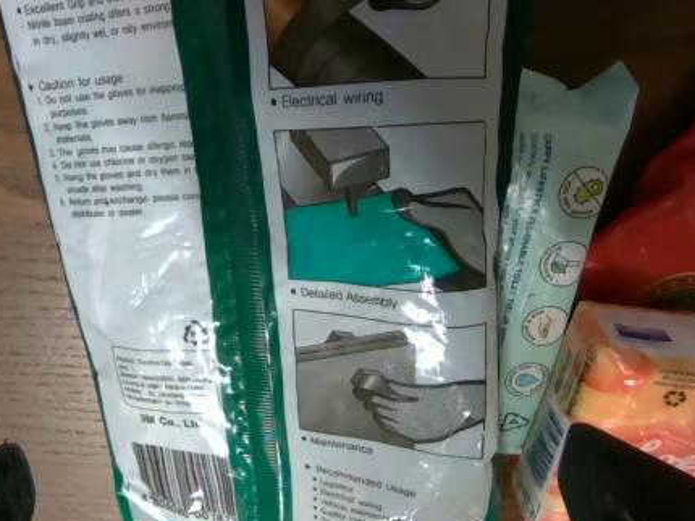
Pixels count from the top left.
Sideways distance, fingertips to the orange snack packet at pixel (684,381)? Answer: My estimate is 9.5 centimeters to the right.
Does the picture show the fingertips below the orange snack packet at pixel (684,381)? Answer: Yes.
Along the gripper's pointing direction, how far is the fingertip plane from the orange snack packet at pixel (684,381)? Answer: Approx. 3.2 centimeters.
